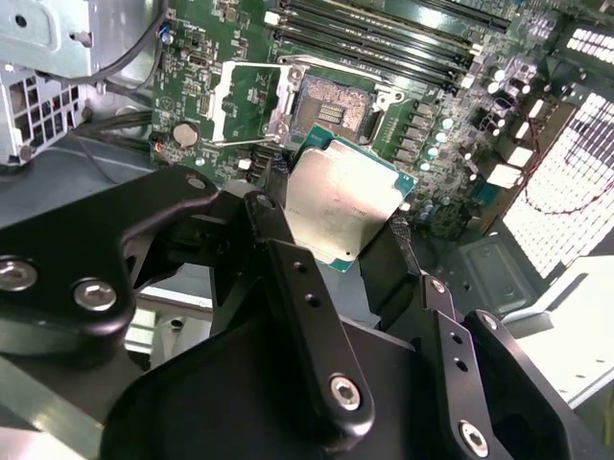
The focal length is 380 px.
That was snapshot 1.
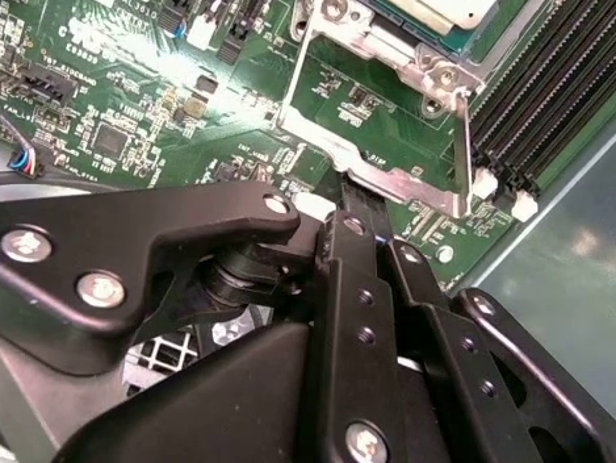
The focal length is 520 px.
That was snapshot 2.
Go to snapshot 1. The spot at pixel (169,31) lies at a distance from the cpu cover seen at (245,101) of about 0.07 meters.
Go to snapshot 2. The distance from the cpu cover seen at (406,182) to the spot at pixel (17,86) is 0.15 meters.
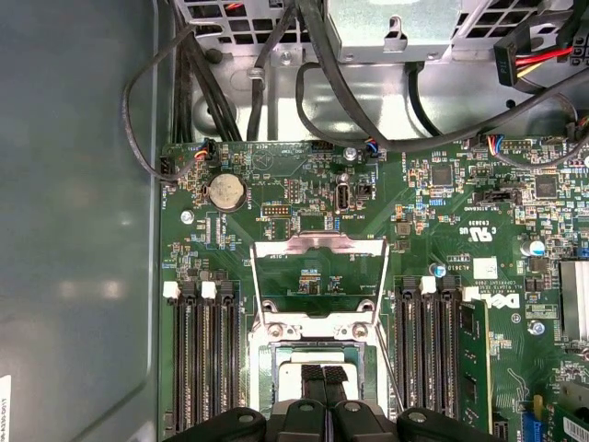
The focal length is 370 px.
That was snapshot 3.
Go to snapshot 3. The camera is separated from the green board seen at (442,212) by 0.21 meters.
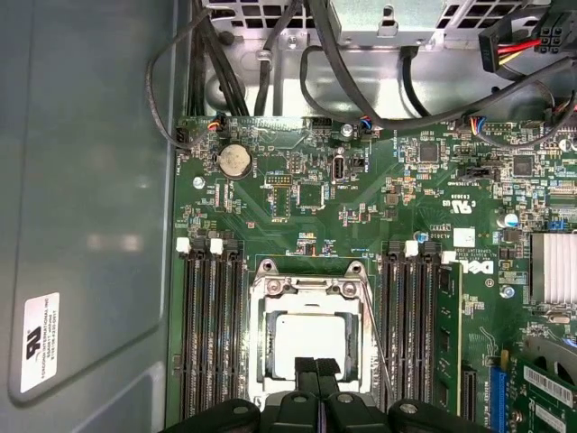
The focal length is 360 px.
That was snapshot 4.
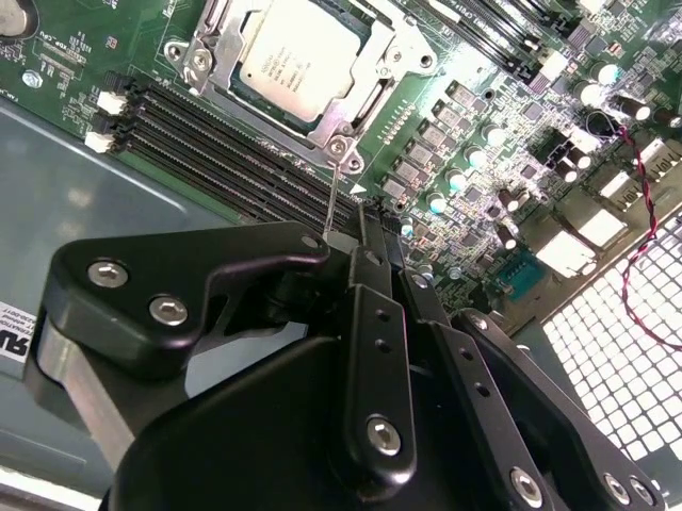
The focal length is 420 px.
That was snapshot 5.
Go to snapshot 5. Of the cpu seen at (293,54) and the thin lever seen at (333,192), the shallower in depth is the cpu.
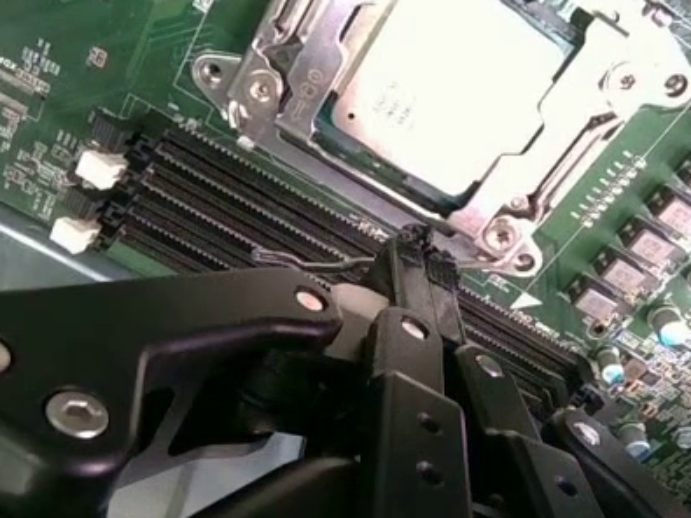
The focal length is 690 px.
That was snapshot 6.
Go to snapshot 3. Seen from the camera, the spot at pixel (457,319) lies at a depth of 0.19 meters.
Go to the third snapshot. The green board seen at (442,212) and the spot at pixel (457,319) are 0.06 meters apart.
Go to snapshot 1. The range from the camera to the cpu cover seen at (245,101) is 0.31 meters.
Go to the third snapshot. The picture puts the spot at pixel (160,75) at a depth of 0.22 meters.
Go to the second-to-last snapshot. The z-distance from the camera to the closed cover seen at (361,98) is 0.18 meters.
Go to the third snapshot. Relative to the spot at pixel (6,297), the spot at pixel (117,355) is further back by 0.06 meters.
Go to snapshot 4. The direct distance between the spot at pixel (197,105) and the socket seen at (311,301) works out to 0.15 meters.
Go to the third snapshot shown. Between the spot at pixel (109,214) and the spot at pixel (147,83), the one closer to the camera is the spot at pixel (109,214).
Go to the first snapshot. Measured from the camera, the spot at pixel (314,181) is 0.14 meters away.
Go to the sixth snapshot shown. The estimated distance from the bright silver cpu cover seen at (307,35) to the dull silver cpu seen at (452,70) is 0.03 meters.
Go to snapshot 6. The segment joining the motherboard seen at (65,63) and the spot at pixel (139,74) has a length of 0.02 meters.
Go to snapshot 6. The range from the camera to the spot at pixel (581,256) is 0.19 meters.
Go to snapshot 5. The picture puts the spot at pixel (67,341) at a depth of 0.07 meters.
